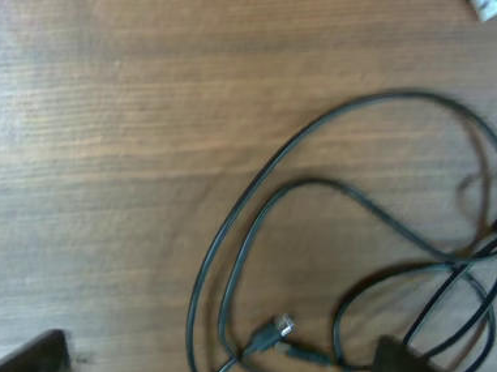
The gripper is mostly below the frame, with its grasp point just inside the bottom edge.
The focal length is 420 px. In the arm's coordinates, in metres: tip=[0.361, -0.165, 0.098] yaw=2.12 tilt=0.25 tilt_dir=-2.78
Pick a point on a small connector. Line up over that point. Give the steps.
Small connector: at (275, 329)
Where the gripper would land: (214, 227)
Error right in the picture ≈ 0.032 m
Error up in the picture ≈ -0.053 m
Picture right, in the arm's axes = (cos(yaw), sin(yaw)) = (cos(2.12), sin(2.12)) = (-0.522, 0.853)
Picture up, in the arm's axes = (-sin(yaw), cos(yaw)) = (-0.853, -0.522)
Move = error right × picture right + error up × picture up = 0.032 × (-0.522, 0.853) + (-0.053) × (-0.853, -0.522) = (0.029, 0.055) m
New position = tip + move = (0.361, -0.165) + (0.029, 0.055) = (0.390, -0.110) m
Distance to move = √(0.029² + 0.055²) = 0.062 m
Lined up to begin with (within 0.02 m)? 0.062 ≥ 0.02, so no
